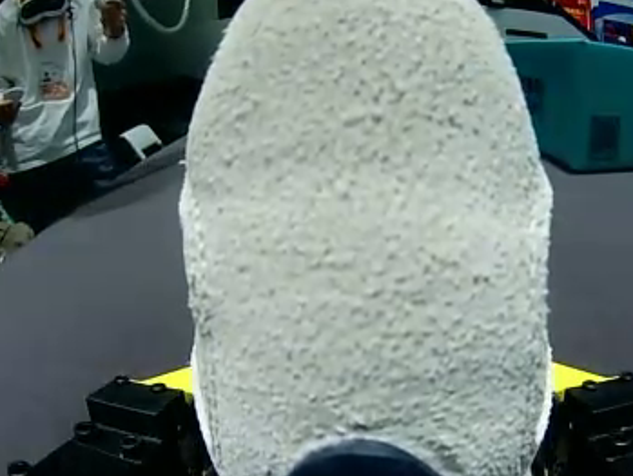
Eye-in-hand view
Input: I'd like to know the distance between the spot at pixel (x=113, y=184) and the spot at pixel (x=385, y=358).
1. 605 mm
2. 975 mm
Output: 1
Input: Is the spot at pixel (x=604, y=246) more than 100 mm from where the picture was taken?
1. Yes
2. No
Output: 1
Input: Please tell me the depth of the spot at pixel (x=385, y=358) as seen from the camera.
1. 12 mm
2. 120 mm
3. 25 mm
4. 55 mm
Output: 4
Input: The spot at pixel (x=610, y=320) — depth?
1. 140 mm
2. 272 mm
Output: 1
Input: Is the spot at pixel (x=113, y=184) less than 300 mm from the camera?
1. Yes
2. No
Output: 2
Input: Which is nearer in depth, the spot at pixel (x=423, y=62) or the spot at pixel (x=586, y=246)?
1. the spot at pixel (x=423, y=62)
2. the spot at pixel (x=586, y=246)
Output: 1
Input: For this image, determine the depth of the spot at pixel (x=535, y=320).
1. 56 mm
2. 174 mm
3. 99 mm
Output: 1
